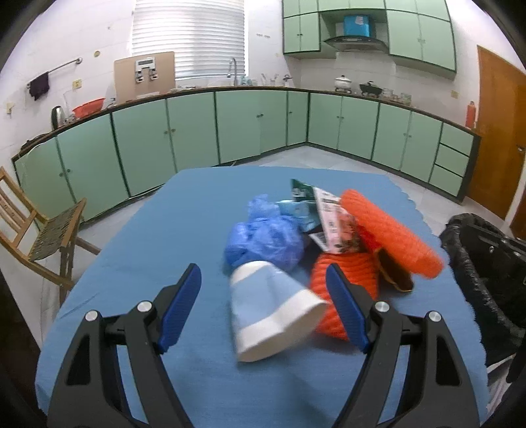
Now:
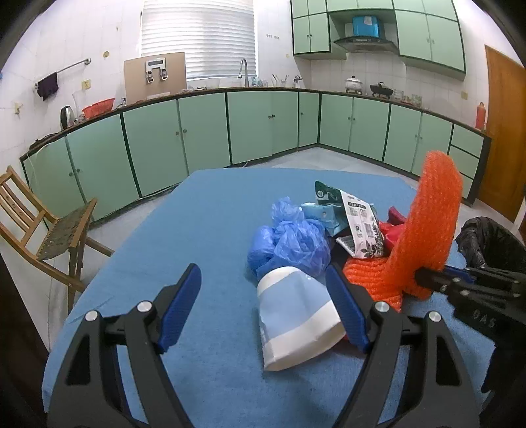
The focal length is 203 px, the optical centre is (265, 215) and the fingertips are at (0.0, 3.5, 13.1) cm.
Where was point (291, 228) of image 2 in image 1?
[265, 224]
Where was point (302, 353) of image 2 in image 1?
[271, 344]
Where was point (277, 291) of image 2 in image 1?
[248, 283]
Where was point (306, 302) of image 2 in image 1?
[275, 294]
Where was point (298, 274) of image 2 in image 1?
[269, 268]
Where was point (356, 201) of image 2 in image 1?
[331, 197]
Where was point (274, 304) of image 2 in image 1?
[245, 296]
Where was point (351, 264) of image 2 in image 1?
[323, 259]
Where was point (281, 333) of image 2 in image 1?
[250, 324]
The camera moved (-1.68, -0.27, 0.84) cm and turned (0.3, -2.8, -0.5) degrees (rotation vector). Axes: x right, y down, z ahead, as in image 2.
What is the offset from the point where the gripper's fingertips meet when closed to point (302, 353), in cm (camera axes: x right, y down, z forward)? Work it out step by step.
Same point in image 1: (271, 344)
Lens distortion: too large to triangulate
Estimated depth ~ 12.0 cm
Right of the camera ~ 2.7 cm
Down from the camera ~ 9.9 cm
From the fingertips = (right, down, depth) - fingertips = (2.7, 9.9, 12.0) - (0.0, 3.5, 13.1) = (2.7, 6.4, -1.1) cm
Would the fingertips close on that exact spot? no
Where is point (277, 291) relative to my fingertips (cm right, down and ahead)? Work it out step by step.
Same point in image 1: (248, 283)
Lens distortion: small
Without the rotation = (248, 283) rotated by (-0.3, 2.8, 0.5) degrees = (257, 284)
Parallax in x = 257 - 277 = -20 px
Pixels from centre = 257 - 265 = -8 px
Depth = (focal length * move right - pixels from centre * move ahead) / parallax = (203 * (-1.68) - (-8) * 0.84) / (-20) = (-341.04 - (-6.72)) / (-20) = -334.32 / (-20) = 16.7 cm
Right of the camera ~ 1.1 cm
Down from the camera ~ 6.5 cm
From the fingertips = (right, down, depth) - fingertips = (1.1, 6.5, 16.7) - (0.0, 3.5, 13.1) = (1.1, 3.0, 3.6) cm
Would the fingertips close on that exact spot? no
